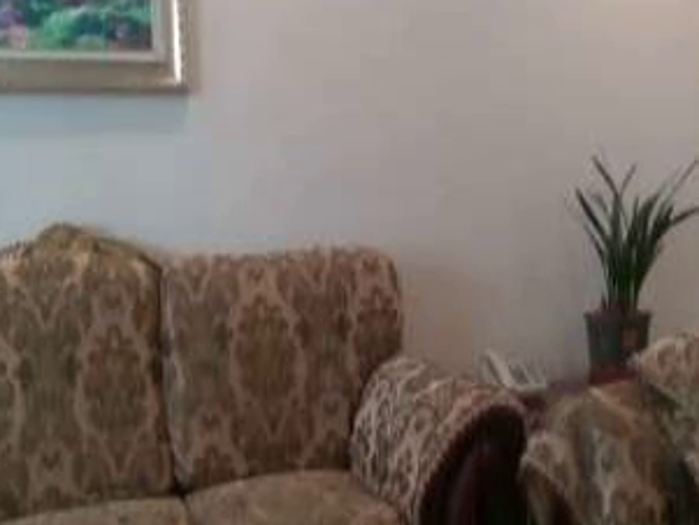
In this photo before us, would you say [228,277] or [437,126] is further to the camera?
[437,126]

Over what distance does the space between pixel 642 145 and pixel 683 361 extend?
5.404 ft

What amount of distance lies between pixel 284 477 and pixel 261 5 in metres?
1.226

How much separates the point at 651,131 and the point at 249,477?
6.634ft

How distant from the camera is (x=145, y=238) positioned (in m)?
2.579

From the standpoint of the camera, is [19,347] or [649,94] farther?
[649,94]

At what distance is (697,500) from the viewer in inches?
63.91

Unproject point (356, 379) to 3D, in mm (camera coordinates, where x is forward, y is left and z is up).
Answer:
(2403, -24, -282)

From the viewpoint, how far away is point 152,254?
258.0 centimetres

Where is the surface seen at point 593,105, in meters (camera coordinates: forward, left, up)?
(3.071, -0.995, 0.476)

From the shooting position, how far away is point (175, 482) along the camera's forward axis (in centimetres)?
223.0

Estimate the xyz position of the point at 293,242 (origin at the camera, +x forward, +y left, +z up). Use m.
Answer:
(2.720, 0.193, 0.048)

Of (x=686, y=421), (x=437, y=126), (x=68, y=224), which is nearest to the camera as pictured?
(x=686, y=421)

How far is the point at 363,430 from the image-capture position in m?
2.295

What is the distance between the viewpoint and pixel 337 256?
2.475m

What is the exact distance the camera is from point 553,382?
292.6cm

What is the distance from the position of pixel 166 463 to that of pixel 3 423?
0.442m

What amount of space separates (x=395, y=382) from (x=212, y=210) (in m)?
0.827

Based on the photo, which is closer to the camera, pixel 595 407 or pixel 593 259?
pixel 595 407

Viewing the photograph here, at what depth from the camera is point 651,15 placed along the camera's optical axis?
314.9 cm

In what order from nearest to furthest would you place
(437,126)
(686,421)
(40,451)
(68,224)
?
(686,421) < (40,451) < (68,224) < (437,126)

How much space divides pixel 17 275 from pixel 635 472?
5.667 ft

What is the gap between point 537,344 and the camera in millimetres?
2998
